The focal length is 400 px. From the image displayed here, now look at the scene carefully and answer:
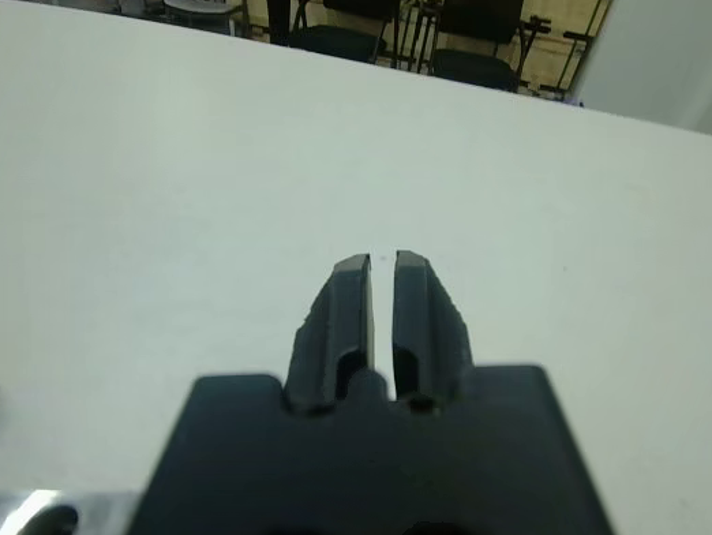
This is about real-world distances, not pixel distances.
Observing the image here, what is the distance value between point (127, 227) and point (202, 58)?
343mm

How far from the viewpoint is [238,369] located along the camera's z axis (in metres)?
0.16

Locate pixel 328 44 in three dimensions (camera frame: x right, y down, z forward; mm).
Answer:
(-148, -1204, 2230)

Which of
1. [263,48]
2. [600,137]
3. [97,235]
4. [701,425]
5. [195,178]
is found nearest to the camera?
[701,425]

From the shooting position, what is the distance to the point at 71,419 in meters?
0.14

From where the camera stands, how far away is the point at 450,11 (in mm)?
2248

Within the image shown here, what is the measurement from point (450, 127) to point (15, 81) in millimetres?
392

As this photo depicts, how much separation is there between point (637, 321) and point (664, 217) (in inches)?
6.01

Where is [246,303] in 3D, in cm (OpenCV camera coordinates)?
(-5.0, 1.7, 19.0)

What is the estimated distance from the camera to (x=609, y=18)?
7.041ft

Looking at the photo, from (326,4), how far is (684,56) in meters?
1.99

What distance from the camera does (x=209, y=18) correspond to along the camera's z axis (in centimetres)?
235.3

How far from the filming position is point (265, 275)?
206 mm

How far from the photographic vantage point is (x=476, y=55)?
234.7 cm

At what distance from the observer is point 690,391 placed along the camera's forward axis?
175 mm

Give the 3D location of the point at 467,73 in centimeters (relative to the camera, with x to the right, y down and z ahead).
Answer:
(58.2, -101.7, 211.2)

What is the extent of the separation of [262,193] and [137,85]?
219 mm

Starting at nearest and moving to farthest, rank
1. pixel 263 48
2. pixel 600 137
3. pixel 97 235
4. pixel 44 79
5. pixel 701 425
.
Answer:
pixel 701 425 < pixel 97 235 < pixel 44 79 < pixel 600 137 < pixel 263 48

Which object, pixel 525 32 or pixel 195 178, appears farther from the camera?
pixel 525 32

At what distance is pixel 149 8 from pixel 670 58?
390.4 centimetres

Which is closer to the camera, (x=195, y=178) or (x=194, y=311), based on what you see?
(x=194, y=311)

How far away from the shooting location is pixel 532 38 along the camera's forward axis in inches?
91.25

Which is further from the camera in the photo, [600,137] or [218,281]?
[600,137]
